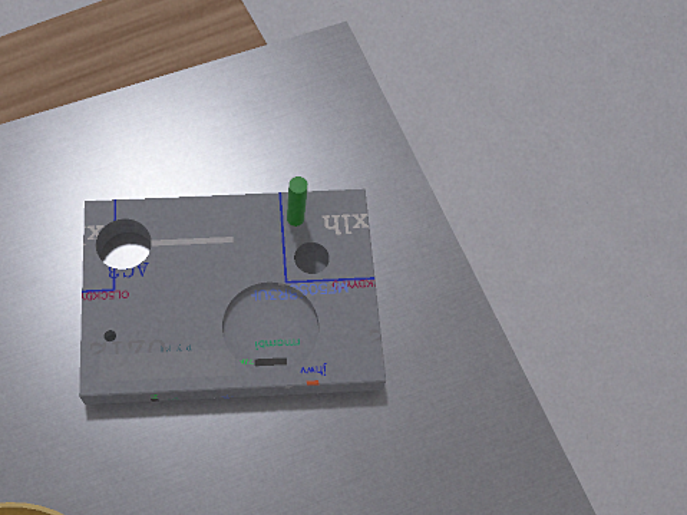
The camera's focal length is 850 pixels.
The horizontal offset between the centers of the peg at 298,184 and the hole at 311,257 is 0.020m.
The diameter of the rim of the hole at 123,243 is 0.023m.
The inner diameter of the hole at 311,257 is 0.015m.
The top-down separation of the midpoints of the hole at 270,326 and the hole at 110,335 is 0.064m.
